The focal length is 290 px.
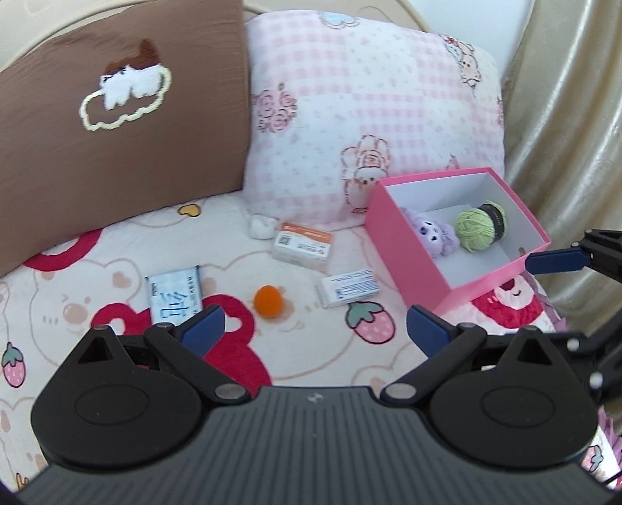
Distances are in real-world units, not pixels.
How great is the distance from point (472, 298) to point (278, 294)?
30.8cm

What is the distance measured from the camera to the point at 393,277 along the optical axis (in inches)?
17.49

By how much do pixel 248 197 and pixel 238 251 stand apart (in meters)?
0.09

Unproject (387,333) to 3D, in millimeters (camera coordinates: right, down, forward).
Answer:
(103, 132, 387)

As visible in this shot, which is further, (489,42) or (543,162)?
(543,162)

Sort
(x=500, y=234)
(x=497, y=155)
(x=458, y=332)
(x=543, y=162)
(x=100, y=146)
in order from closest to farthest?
(x=458, y=332) < (x=100, y=146) < (x=500, y=234) < (x=497, y=155) < (x=543, y=162)

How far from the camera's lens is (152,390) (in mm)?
55

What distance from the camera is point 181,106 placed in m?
0.36

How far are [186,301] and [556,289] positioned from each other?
0.88 metres

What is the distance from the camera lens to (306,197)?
17.41 inches

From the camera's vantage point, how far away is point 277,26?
36.2 centimetres

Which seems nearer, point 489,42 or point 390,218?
point 390,218

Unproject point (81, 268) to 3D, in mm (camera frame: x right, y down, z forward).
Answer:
(-377, 46, 359)

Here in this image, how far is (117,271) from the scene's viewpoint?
0.38 m

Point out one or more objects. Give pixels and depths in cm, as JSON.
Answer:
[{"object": "lime-green yarn ball", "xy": [476, 229], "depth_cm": 45.7}, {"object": "bright orange ball", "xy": [268, 301], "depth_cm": 36.7}, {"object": "blanket", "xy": [311, 350], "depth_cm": 36.3}, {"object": "lilac plush", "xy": [435, 235], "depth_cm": 46.2}]

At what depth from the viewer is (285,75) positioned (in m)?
0.39

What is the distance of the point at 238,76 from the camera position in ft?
1.24

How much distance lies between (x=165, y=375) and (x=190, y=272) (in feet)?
1.17
